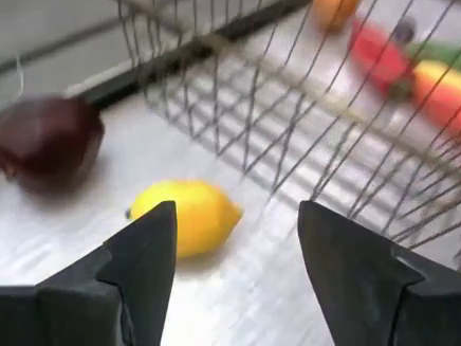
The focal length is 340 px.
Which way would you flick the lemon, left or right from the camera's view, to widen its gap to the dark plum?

Right.

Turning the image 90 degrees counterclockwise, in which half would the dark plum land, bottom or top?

Bottom.

